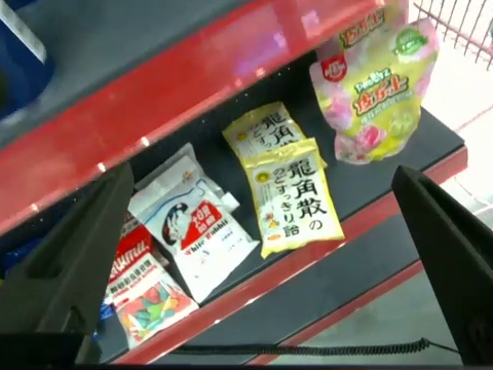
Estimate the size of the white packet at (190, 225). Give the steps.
Actual span: about 20.9 cm
Edge pixels: (155, 180), (228, 274)
Apparent span = sqrt((228 - 155)^2 + (274 - 180)^2) = 119 px
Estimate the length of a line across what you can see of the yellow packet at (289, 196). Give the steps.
Actual span: about 12.2 cm
Edge pixels: (254, 205), (327, 188)
Apparent span = sqrt((327 - 254)^2 + (205 - 188)^2) = 75 px
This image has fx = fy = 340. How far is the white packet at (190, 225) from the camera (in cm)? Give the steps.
Distance = focal length * actual span / apparent span = 340 * 20.9 / 119 = 59.7 cm
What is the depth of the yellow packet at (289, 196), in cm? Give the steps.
Distance = focal length * actual span / apparent span = 340 * 12.2 / 75 = 55.3 cm
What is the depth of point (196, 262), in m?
0.549
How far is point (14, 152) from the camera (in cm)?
18.9
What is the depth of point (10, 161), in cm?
19.0
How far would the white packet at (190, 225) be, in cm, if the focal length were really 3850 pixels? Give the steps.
Distance = focal length * actual span / apparent span = 3850 * 20.9 / 119 = 676.2 cm
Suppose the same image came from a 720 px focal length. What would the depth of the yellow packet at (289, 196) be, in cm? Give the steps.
Distance = focal length * actual span / apparent span = 720 * 12.2 / 75 = 117.1 cm
